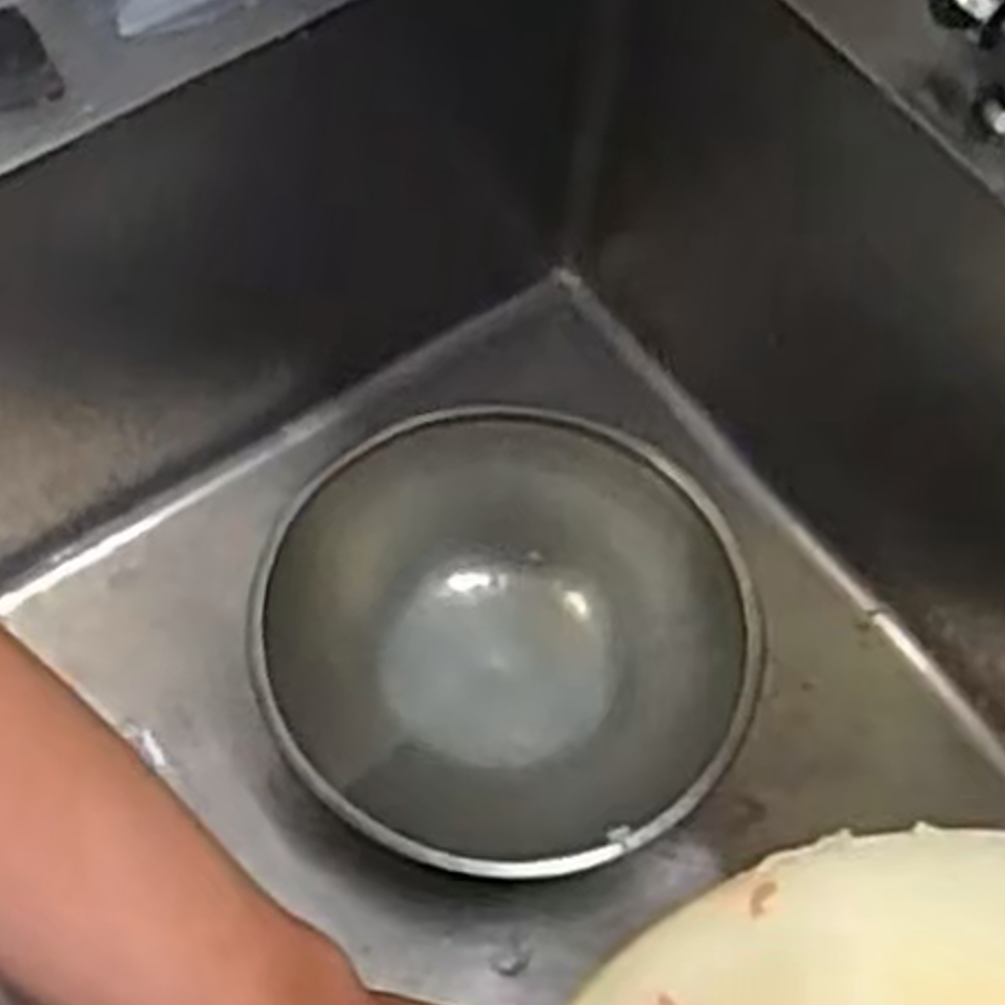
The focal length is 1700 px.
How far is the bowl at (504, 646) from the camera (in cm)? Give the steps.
Edge pixels: (248, 646), (762, 646)
Real size ~ 29.6 cm
Size in the image = 762 - 248 = 514 px
Depth = focal length * real size / size in the image = 1700 * 29.6 / 514 = 97.9 cm
